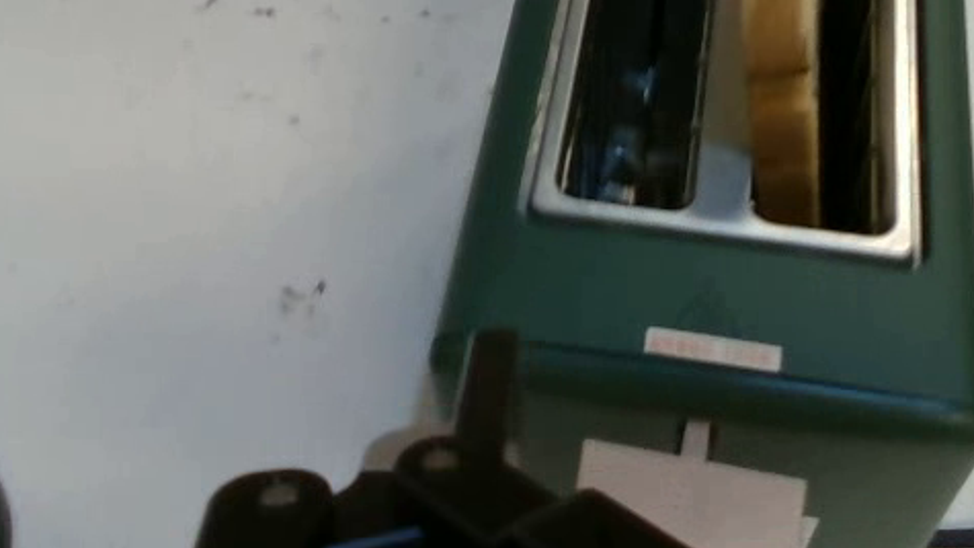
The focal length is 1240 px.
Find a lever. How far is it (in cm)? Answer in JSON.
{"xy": [698, 493], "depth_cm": 30.1}
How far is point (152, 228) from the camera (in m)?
0.498
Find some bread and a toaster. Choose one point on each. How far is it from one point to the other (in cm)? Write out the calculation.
Bread: pixel (788, 42), depth ≈ 28.2 cm
Toaster: pixel (726, 331), depth ≈ 28.4 cm
Offset across the image ≈ 6.8 cm
Depth offset = 28.4 - 28.2 = 0.2 cm
Straight-line distance = √(offset across the image² + depth offset²) = √(6.8² + 0.2²) = 6.8 cm
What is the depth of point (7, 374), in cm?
46.2
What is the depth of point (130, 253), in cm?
49.2
